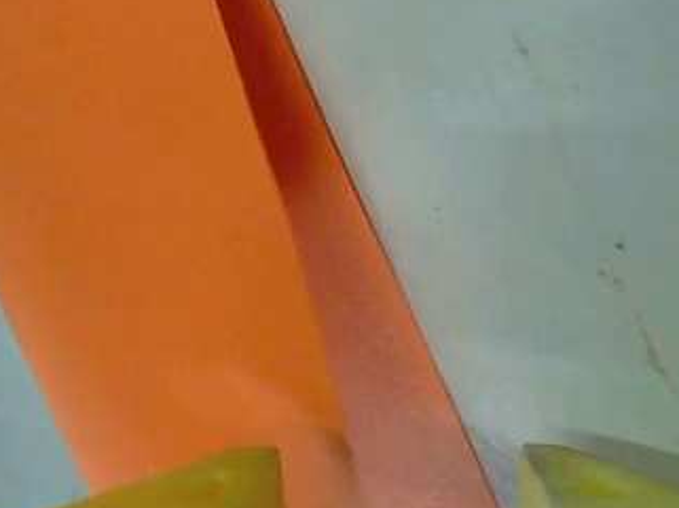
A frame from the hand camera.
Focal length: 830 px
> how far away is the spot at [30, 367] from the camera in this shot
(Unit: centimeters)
20.9 centimeters
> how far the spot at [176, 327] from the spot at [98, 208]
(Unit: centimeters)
2.4 centimeters
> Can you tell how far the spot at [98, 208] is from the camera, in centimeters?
14.4 centimeters
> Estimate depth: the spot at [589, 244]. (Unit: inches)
3.2 inches
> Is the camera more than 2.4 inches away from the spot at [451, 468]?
Yes
